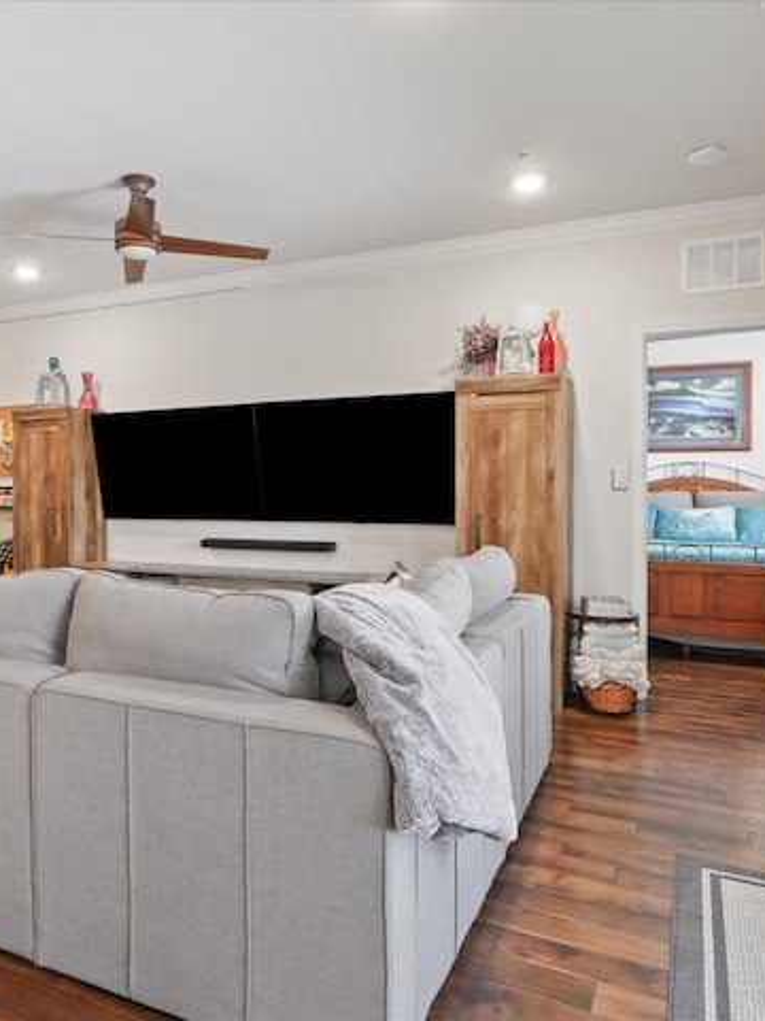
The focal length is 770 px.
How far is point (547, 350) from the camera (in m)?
4.102
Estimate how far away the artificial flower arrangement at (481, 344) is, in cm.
439.5
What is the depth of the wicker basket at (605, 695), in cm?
387.3
